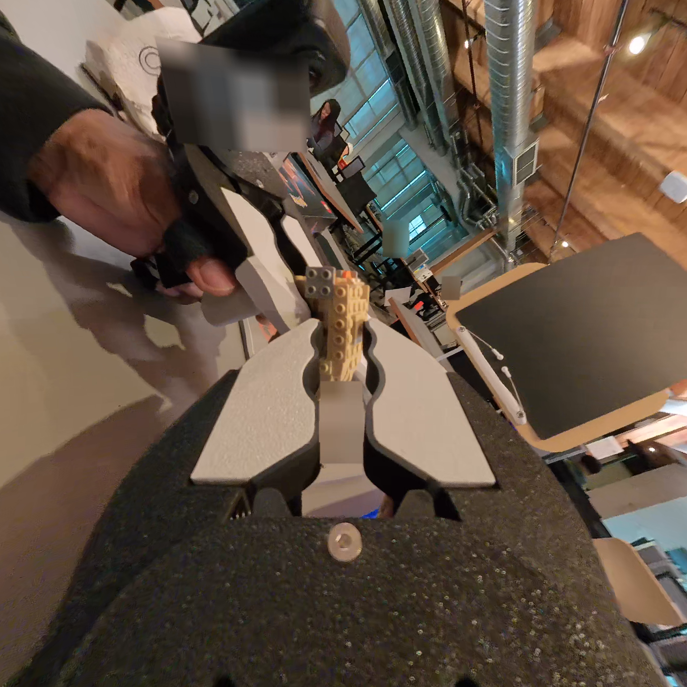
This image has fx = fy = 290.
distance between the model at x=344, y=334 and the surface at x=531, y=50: 414 centimetres.
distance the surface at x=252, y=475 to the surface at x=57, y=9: 62 centimetres.
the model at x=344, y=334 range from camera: 15 centimetres.
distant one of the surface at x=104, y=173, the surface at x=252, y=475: The surface at x=104, y=173.
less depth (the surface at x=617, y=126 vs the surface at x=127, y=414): The surface at x=127, y=414.
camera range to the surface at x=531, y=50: 270 centimetres.
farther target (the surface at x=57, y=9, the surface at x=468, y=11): The surface at x=468, y=11.
